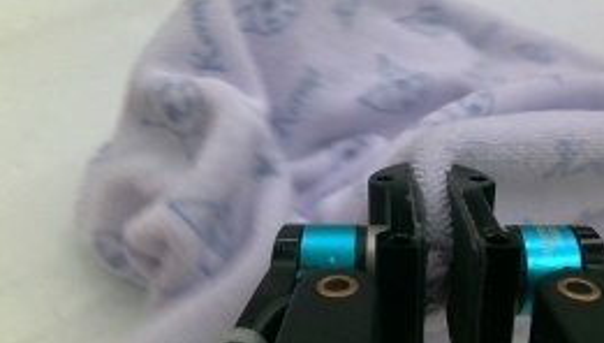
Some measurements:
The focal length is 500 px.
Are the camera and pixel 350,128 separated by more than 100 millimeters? Yes.
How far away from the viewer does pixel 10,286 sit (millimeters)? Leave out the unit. 187
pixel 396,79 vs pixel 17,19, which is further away pixel 17,19
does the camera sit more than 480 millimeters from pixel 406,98 No.
